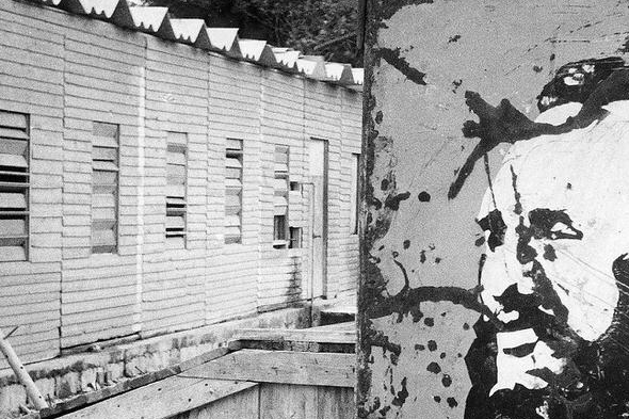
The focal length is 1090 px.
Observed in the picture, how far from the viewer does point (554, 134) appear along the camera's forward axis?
132 inches

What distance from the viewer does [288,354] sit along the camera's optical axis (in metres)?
4.15

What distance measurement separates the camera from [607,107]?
327 cm

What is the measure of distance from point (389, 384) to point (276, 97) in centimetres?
1493

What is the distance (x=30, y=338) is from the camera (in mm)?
12474

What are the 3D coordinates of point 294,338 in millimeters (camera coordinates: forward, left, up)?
(4848, 85, -572)

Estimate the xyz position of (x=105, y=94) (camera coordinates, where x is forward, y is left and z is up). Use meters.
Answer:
(14.00, 2.55, 1.40)

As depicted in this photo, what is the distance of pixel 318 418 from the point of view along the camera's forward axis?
13.6 feet

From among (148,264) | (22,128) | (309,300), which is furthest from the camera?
(309,300)

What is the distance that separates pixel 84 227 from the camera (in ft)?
44.4

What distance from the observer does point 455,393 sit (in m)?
3.44

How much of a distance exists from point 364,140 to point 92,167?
34.3ft

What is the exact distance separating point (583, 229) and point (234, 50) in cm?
1345

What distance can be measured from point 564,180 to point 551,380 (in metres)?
0.62

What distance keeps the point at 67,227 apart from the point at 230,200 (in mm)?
4287

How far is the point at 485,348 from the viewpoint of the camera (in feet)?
11.2

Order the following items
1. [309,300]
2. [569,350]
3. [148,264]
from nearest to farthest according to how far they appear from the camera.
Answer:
[569,350] < [148,264] < [309,300]

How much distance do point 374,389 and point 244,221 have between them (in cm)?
1393

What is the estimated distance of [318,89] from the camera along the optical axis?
1981 centimetres

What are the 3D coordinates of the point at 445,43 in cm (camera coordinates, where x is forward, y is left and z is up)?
(354, -42, 53)

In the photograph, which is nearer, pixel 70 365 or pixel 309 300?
pixel 70 365

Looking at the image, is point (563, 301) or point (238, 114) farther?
point (238, 114)

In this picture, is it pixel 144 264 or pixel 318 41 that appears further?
pixel 318 41
